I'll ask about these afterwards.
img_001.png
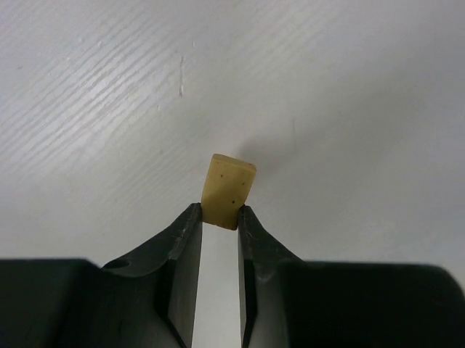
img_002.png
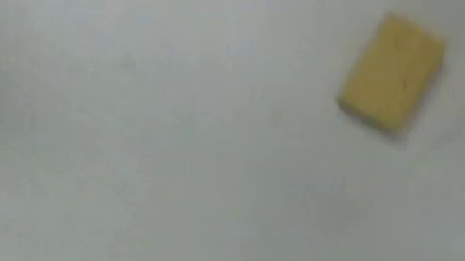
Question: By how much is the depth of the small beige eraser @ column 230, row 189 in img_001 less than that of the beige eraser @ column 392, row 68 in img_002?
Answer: 9.9 cm

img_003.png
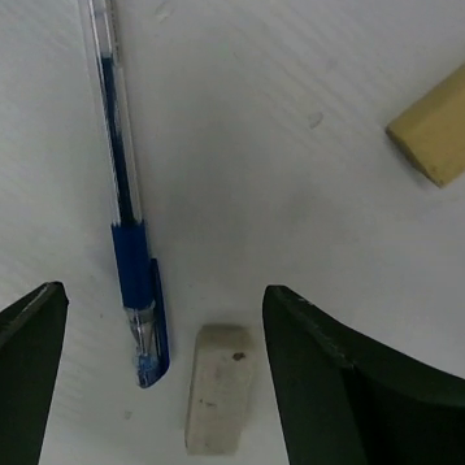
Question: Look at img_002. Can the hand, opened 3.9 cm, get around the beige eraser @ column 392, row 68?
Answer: yes

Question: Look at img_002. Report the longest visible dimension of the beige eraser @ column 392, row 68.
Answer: 3.5 cm

